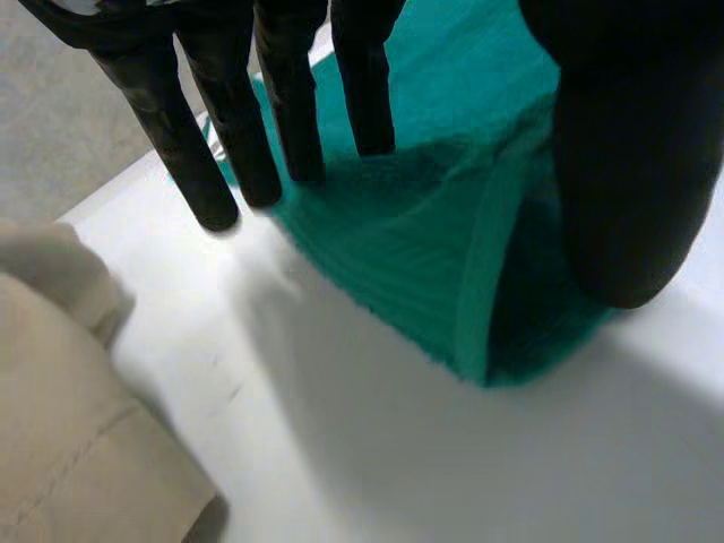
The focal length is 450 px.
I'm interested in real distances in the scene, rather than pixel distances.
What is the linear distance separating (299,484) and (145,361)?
4.38 inches

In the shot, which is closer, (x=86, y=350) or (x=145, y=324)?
(x=86, y=350)

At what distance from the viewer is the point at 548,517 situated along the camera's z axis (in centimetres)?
8.2

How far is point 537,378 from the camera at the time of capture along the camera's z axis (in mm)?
102

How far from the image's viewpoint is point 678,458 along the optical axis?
0.080 meters

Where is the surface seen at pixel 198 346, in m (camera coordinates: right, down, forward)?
(-0.066, 0.029, 0.178)

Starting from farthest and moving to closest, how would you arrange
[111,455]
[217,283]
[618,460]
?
[217,283]
[111,455]
[618,460]

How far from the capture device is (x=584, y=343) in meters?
0.102

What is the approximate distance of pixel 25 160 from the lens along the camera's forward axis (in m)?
0.574

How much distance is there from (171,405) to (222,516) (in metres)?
0.057

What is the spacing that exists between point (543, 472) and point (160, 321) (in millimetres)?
180

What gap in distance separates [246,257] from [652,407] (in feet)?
0.572

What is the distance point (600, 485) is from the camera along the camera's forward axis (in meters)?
0.082

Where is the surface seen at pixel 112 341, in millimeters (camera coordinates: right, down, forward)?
(-124, 32, 218)

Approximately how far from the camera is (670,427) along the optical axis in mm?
84

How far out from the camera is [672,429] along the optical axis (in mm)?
83

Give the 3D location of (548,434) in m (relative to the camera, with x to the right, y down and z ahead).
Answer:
(0.039, 0.033, 0.092)

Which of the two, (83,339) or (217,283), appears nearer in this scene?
(83,339)

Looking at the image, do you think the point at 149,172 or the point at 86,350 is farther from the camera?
the point at 149,172

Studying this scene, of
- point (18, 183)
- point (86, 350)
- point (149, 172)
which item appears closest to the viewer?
point (86, 350)

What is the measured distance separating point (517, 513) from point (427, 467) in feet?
0.069

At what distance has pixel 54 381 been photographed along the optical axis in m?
0.116

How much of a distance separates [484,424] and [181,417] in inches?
4.07
